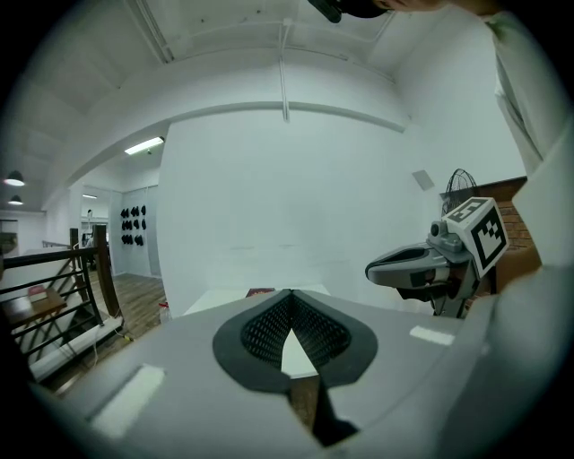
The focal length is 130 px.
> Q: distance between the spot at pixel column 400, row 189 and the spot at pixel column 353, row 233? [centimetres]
about 62.9 cm
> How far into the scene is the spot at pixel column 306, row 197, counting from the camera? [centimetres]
about 86.7 cm
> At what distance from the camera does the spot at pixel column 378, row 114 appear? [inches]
about 34.8 in
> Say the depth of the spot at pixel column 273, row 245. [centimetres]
about 84.6 cm
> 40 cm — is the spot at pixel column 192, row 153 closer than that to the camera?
no
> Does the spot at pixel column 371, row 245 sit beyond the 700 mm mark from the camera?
yes
